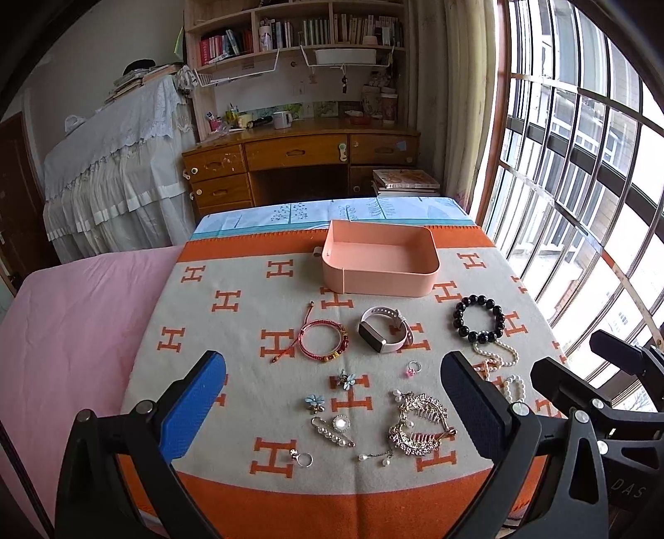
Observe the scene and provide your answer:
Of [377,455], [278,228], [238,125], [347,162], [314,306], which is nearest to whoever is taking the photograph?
[377,455]

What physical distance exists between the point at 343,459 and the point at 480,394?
0.204 m

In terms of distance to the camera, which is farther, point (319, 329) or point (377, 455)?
point (319, 329)

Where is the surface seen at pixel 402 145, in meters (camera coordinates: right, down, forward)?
(0.340, -0.639, 1.048)

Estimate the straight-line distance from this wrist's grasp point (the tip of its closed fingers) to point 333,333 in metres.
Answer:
0.203

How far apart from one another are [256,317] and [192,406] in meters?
0.285

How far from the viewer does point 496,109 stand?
0.644 m

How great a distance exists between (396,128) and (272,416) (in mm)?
1265

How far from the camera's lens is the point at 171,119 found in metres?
0.960

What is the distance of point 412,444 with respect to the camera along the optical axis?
8.57 inches

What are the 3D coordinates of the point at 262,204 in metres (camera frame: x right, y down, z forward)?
(-0.376, -0.428, 1.337)

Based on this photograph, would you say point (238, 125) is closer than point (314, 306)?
No

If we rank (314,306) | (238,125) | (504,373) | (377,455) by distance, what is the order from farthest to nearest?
(238,125) → (314,306) → (504,373) → (377,455)

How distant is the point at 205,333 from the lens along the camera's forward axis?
0.336 m

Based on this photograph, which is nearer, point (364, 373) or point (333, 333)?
point (364, 373)

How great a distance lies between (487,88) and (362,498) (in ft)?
3.083

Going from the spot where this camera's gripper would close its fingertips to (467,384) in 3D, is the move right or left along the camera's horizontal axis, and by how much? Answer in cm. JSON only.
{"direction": "right", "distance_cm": 5.3}

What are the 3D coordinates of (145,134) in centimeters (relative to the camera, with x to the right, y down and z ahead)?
(-97.2, -77.0, 91.0)

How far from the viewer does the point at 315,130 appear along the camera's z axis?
3.356 ft

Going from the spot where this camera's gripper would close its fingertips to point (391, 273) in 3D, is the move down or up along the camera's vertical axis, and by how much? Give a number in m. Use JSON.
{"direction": "up", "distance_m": 0.046}

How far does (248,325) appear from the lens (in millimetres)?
346

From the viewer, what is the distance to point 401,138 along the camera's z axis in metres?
1.025

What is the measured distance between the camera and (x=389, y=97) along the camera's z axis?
1.044 meters

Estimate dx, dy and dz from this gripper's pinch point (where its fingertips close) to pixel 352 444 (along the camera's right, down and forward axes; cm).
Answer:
(2.3, 13.5, 9.5)

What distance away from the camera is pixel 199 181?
44.49 inches

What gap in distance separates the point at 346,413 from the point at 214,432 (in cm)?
15.5

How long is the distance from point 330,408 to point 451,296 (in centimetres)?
24.5
